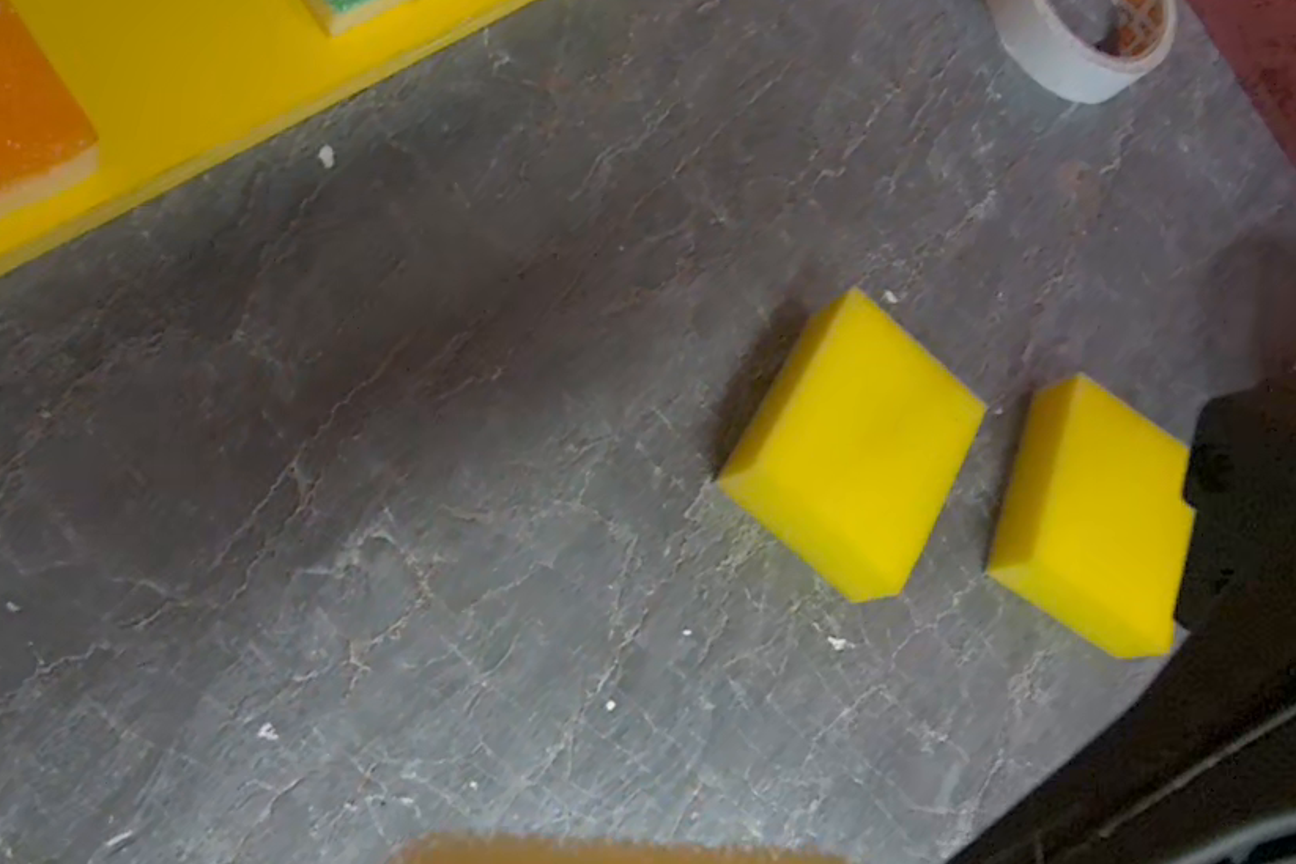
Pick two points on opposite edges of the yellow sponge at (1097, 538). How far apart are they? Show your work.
Actual size ≈ 8.9 cm
Opposite edges: (1072, 628), (1133, 409)
Size in pixels = sqrt((1133 - 1072)^2 + (628 - 409)^2) = 227 px
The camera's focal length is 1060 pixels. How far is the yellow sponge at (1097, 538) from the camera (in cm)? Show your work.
Depth = focal length * actual size / size in pixels = 1060 * 8.9 / 227 = 41.6 cm
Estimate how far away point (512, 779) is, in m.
0.343
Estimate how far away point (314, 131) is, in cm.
36.8
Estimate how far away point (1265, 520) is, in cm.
16.0
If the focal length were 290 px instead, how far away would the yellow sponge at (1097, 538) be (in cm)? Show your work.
Depth = focal length * actual size / size in pixels = 290 * 8.9 / 227 = 11.4 cm
